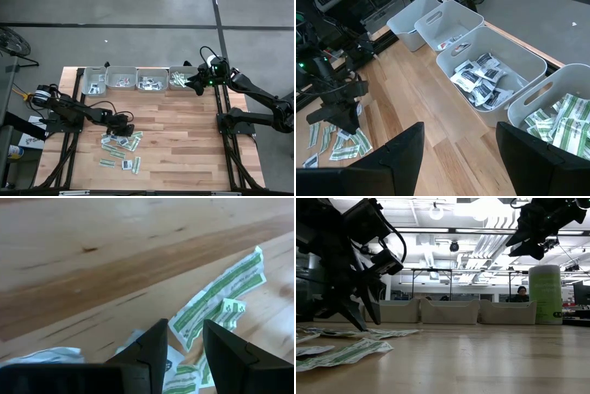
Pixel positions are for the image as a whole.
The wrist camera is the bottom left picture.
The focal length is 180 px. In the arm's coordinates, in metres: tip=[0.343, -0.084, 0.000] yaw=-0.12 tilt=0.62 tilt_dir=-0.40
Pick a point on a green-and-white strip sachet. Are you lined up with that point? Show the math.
Green-and-white strip sachet: pixel (222, 296)
Going straight down, the gripper lands at: (183, 327)
Offset right in the picture ≈ 0.033 m
Offset up in the picture ≈ 0.012 m
Picture right, in the arm's axes = (cos(yaw), sin(yaw)) = (cos(-0.12), sin(-0.12)) = (0.993, -0.120)
Picture up, in the arm's axes = (-sin(yaw), cos(yaw)) = (0.120, 0.993)
Move = offset right × picture right + offset up × picture up = 0.033 × (0.993, -0.120) + 0.012 × (0.120, 0.993) = (0.034, 0.008) m
New position = tip + move = (0.343, -0.084) + (0.034, 0.008) = (0.377, -0.076) m
Distance to move = √(0.034² + 0.008²) = 0.035 m
Lined up (within 0.02 m)? 0.035 ≥ 0.02, so no
